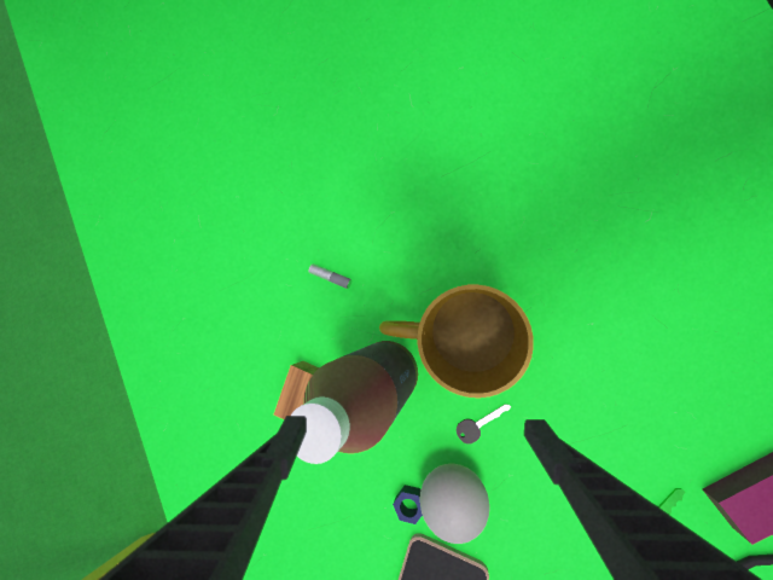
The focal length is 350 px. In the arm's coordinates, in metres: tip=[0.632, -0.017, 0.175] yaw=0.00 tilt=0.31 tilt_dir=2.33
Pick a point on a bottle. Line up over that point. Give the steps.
Bottle: pixel (355, 400)
Going straight down, the gripper lands at: (445, 358)
Error right in the picture: about -0.042 m
Error up in the picture: about -0.006 m
Picture right, in the arm's axes = (cos(yaw), sin(yaw)) = (cos(0.00), sin(0.00)) = (1.000, 0.000)
Picture up, in the arm's axes = (-sin(yaw), cos(yaw)) = (0.000, 1.000)
Move = error right * picture right + error up * picture up = -0.042 * (1.000, 0.000) + (-0.006) * (0.000, 1.000) = (-0.042, -0.006) m
New position = tip + move = (0.632, -0.017) + (-0.042, -0.006) = (0.590, -0.023) m
Length of the move = sqrt((-0.042)^2 + (-0.006)^2) = 0.042 m
Already lined up (within 0.02 m)? 0.042 >= 0.02, so no
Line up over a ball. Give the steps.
Ball: pixel (454, 503)
Going straight down, the gripper lands at: (445, 358)
Error right in the picture: about 0.011 m
Error up in the picture: about -0.102 m
Picture right, in the arm's axes = (cos(yaw), sin(yaw)) = (cos(0.00), sin(0.00)) = (1.000, 0.000)
Picture up, in the arm's axes = (-sin(yaw), cos(yaw)) = (0.000, 1.000)
Move = error right * picture right + error up * picture up = 0.011 * (1.000, 0.000) + (-0.102) * (0.000, 1.000) = (0.011, -0.102) m
New position = tip + move = (0.632, -0.017) + (0.011, -0.102) = (0.643, -0.119) m
Length of the move = sqrt(0.011^2 + (-0.102)^2) = 0.103 m
Already lined up (within 0.02 m)? 0.103 >= 0.02, so no
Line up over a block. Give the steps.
Block: pixel (747, 499)
Going straight down, the gripper lands at: (445, 358)
Error right in the picture: about 0.217 m
Error up in the picture: about -0.089 m
Picture right, in the arm's axes = (cos(yaw), sin(yaw)) = (cos(0.00), sin(0.00)) = (1.000, 0.000)
Picture up, in the arm's axes = (-sin(yaw), cos(yaw)) = (0.000, 1.000)
Move = error right * picture right + error up * picture up = 0.217 * (1.000, 0.000) + (-0.089) * (0.000, 1.000) = (0.217, -0.089) m
New position = tip + move = (0.632, -0.017) + (0.217, -0.089) = (0.849, -0.106) m
Length of the move = sqrt(0.217^2 + (-0.089)^2) = 0.235 m
Already lined up (within 0.02 m)? 0.235 >= 0.02, so no
